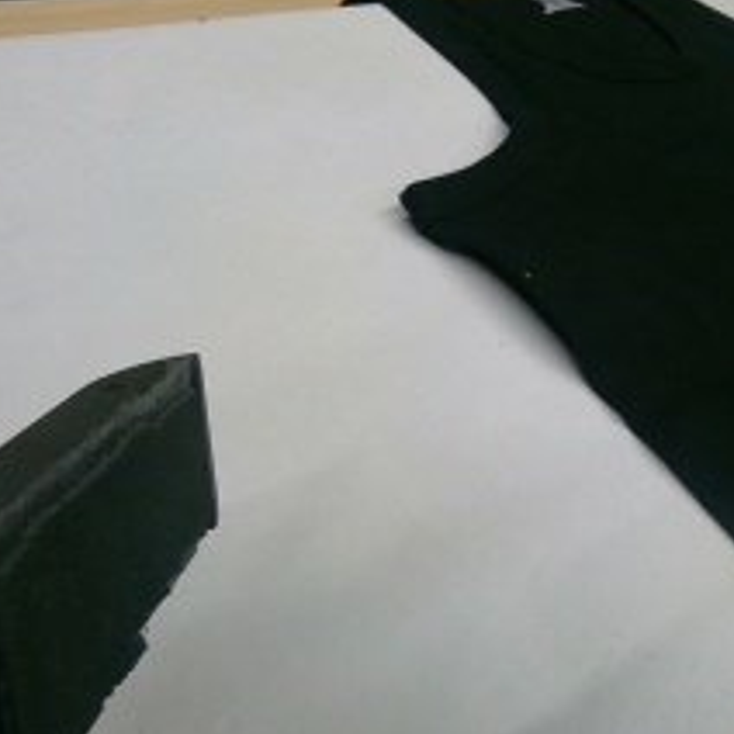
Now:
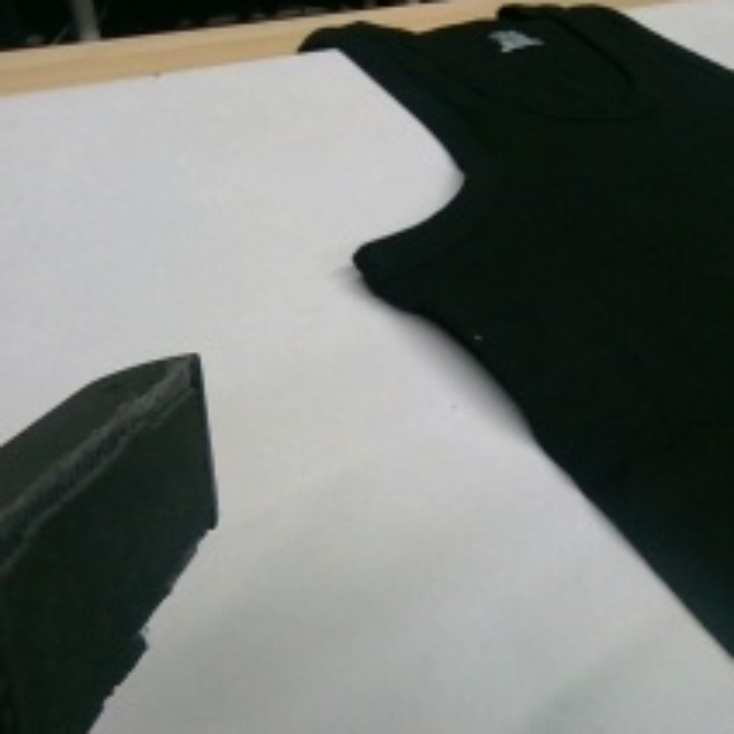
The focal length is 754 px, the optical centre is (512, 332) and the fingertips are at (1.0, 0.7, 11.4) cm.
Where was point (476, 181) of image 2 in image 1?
[521, 132]
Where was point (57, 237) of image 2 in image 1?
[105, 166]
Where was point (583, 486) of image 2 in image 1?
[631, 424]
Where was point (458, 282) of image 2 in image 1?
[505, 225]
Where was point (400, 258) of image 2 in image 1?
[447, 200]
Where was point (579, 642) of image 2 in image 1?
[624, 603]
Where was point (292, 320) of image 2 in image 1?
[339, 255]
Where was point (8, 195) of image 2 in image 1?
[56, 125]
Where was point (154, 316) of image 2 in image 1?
[202, 244]
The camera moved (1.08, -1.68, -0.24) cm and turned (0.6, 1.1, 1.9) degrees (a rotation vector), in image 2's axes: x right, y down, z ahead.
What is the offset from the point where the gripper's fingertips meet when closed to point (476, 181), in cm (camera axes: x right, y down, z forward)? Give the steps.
In image 1: (521, 132)
Lens distortion: small
With the camera's turn undone = (521, 132) rotated by (-0.6, -1.1, -1.9) degrees = (500, 140)
Parallax in y = 140 − 181 = -41 px
Pixels from centre = 140 − 332 = -192 px
Depth = (focal length × move down − pixels from centre × move ahead) / parallax = (754 × (-1.68) − (-192) × (-0.24)) / (-41) = (-1266.72 − 46.08) / (-41) = -1312.8 / (-41) = 32.0 cm
Right of the camera = (x − centre x) × depth / focal length = (476 − 512) × 32.0 / 754 = -1.5 cm
Down from the camera = (y − centre y) × depth / focal length = (181 − 332) × 32.0 / 754 = -6.4 cm
From the fingertips = (right, down, depth) − fingertips = (-1.5, -6.4, 32.0) − (1.0, 0.7, 11.4) = (-2.5, -7.1, 20.6) cm
Would closing now pinch that exact spot? no
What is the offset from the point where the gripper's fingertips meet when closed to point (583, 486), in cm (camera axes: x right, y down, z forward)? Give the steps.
In image 1: (631, 424)
Lens distortion: small
With the camera's turn undone = (631, 424) rotated by (-0.6, -1.1, -1.9) degrees = (619, 428)
Parallax in y = 428 − 486 = -58 px
Pixels from centre = 428 − 332 = 96 px
Depth = (focal length × move down − pixels from centre × move ahead) / parallax = (754 × (-1.68) − 96 × (-0.24)) / (-58) = (-1266.72 − (-23.04)) / (-58) = -1243.68 / (-58) = 21.4 cm
Right of the camera = (x − centre x) × depth / focal length = (583 − 512) × 21.4 / 754 = 2.0 cm
Down from the camera = (y − centre y) × depth / focal length = (486 − 332) × 21.4 / 754 = 4.4 cm
From the fingertips = (right, down, depth) − fingertips = (2.0, 4.4, 21.4) − (1.0, 0.7, 11.4) = (1.0, 3.7, 10.0) cm
Would closing now pinch that exact spot? no
